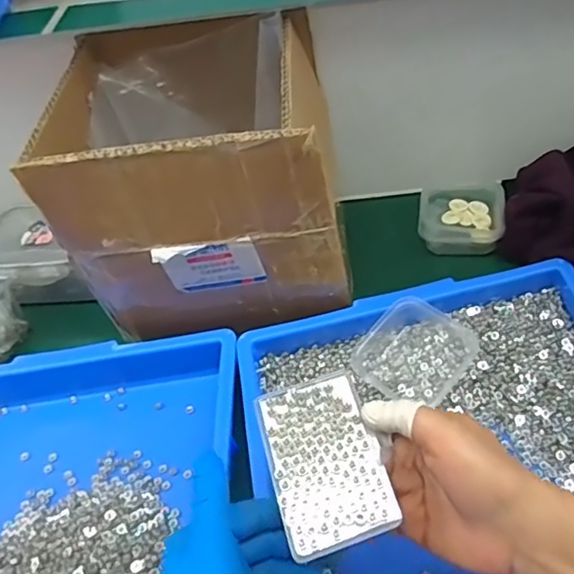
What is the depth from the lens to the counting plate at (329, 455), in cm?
33.4
